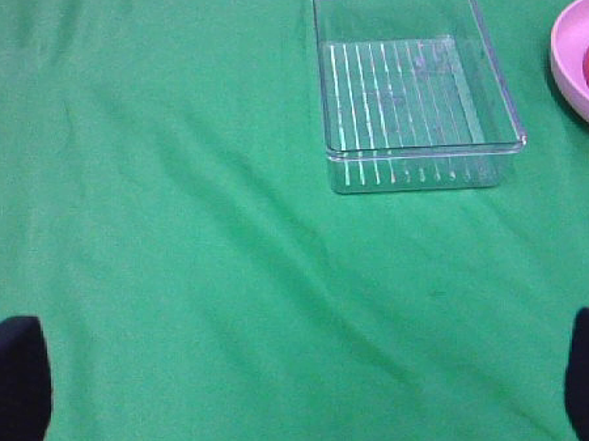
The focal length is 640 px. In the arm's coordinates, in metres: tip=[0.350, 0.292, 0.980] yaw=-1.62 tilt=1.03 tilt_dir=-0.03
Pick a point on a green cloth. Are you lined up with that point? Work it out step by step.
Green cloth: at (285, 352)
Spot straight below the gripper: below the image
Gap right in the image ≈ -0.013 m
Gap up in the image ≈ 0.112 m
Image right, in the arm's axes = (cos(yaw), sin(yaw)) = (cos(-1.62), sin(-1.62)) = (-0.049, -0.999)
Image up, in the arm's axes = (-sin(yaw), cos(yaw)) = (0.999, -0.049)
Move = gap right × image right + gap up × image up = -0.013 × (-0.049, -0.999) + 0.112 × (0.999, -0.049) = (0.113, 0.007) m
Goal = tip + move = (0.350, 0.292) + (0.113, 0.007) = (0.463, 0.299) m
Length of the move = √(0.113² + 0.007²) = 0.113 m
Lined up (within 0.02 m)? 0.113 ≥ 0.02, so no
